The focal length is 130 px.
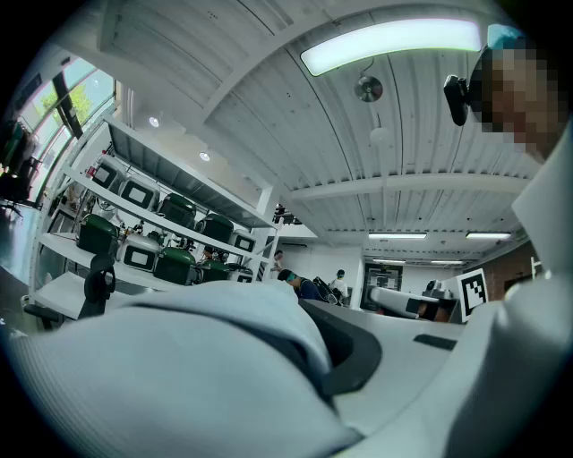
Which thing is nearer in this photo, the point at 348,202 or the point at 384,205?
the point at 384,205

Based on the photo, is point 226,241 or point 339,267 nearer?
point 226,241

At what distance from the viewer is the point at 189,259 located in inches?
35.07

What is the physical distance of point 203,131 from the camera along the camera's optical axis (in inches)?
50.38

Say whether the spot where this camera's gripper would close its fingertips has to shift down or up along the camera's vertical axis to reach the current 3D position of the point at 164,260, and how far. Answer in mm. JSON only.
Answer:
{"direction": "down", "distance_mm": 170}

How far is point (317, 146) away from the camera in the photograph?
151.4cm

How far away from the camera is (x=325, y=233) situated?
12.653ft

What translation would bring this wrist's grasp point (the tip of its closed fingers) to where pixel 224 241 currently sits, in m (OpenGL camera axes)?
(-0.590, -0.056, -1.063)

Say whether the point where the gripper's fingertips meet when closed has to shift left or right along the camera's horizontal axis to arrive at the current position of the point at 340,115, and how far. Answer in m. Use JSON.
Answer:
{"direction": "right", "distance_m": 0.525}

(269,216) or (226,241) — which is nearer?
(226,241)

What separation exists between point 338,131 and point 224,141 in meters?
1.42

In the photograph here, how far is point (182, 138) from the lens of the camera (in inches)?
141.14

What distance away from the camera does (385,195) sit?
171.9 cm

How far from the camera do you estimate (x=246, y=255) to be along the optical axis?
1.25 metres

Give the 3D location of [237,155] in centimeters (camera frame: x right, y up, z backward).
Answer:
(-68.7, 103.7, -166.0)

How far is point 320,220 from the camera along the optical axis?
3429 mm

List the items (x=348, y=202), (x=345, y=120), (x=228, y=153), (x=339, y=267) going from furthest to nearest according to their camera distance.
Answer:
(x=339, y=267)
(x=348, y=202)
(x=228, y=153)
(x=345, y=120)

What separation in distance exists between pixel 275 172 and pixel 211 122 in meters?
1.20

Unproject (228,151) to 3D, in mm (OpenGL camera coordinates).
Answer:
(-779, 1044, -1559)

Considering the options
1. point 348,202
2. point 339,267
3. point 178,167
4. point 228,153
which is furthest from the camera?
point 339,267

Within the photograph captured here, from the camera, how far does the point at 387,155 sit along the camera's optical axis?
50.74 inches

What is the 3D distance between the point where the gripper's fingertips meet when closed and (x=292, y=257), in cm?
513.6

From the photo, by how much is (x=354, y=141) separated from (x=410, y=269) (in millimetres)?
5534

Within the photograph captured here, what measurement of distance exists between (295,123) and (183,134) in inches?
199.19

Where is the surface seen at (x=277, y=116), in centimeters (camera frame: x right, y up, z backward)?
(-10.7, 127.3, -124.7)

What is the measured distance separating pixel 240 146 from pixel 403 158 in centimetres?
215.0

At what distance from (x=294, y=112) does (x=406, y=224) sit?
120.84 inches
